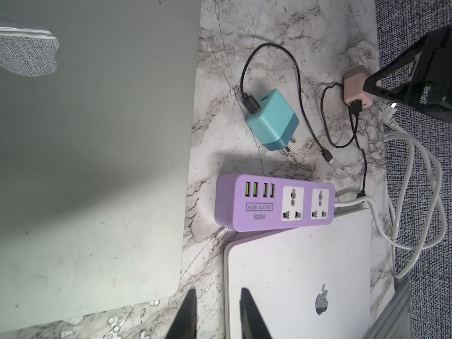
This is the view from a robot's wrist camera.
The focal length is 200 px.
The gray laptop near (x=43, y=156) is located 12.1 cm from the end effector's fingertips.
